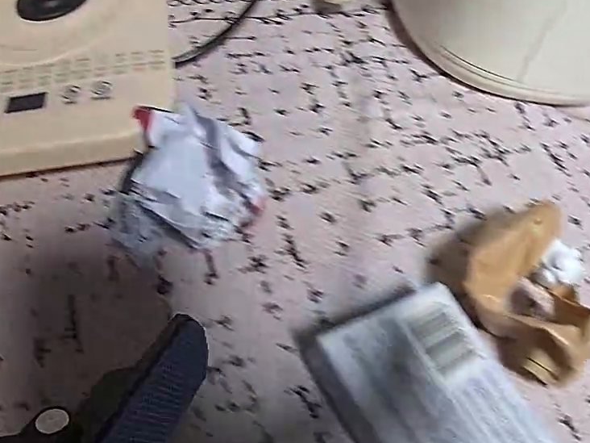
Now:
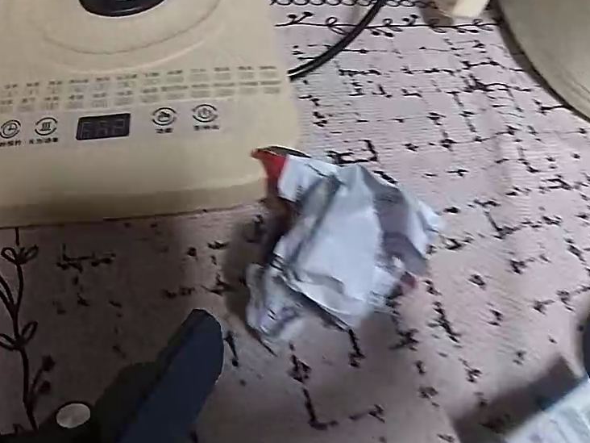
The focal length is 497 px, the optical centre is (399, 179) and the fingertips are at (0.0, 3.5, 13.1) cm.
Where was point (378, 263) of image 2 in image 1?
[215, 189]
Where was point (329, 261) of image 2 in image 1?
[167, 180]
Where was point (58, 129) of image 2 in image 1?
out of view
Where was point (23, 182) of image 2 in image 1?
out of view
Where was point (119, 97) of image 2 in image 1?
[40, 80]
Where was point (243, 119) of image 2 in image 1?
[130, 91]
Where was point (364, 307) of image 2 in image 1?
[209, 228]
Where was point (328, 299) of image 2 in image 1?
[172, 215]
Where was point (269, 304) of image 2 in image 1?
[139, 230]
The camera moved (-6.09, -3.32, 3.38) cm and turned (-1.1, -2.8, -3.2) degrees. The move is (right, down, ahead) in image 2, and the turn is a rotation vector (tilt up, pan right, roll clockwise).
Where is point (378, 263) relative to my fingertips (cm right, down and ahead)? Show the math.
Same point in image 1: (215, 189)
Lens distortion: too large to triangulate
Depth by eye ≈ 15.7 cm
Right of the camera = (x - centre x) * depth / focal length = (378 - 399) * 15.7 / 497 = -0.7 cm
Down from the camera = (y - centre y) * depth / focal length = (263 - 179) * 15.7 / 497 = 2.7 cm
From the fingertips = (right, down, depth) - fingertips = (-0.7, 2.7, 15.7) - (0.0, 3.5, 13.1) = (-0.7, -0.8, 2.6) cm
Would closing now pinch that exact spot? no
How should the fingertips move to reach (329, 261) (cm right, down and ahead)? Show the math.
Same point in image 1: (167, 180)
Lens distortion: too large to triangulate
Depth by eye ≈ 15.0 cm
Right of the camera = (x - centre x) * depth / focal length = (329 - 399) * 15.0 / 497 = -2.1 cm
Down from the camera = (y - centre y) * depth / focal length = (261 - 179) * 15.0 / 497 = 2.5 cm
From the fingertips = (right, down, depth) - fingertips = (-2.1, 2.5, 15.0) - (0.0, 3.5, 13.1) = (-2.1, -1.0, 1.9) cm
Would closing now pinch that exact spot? no
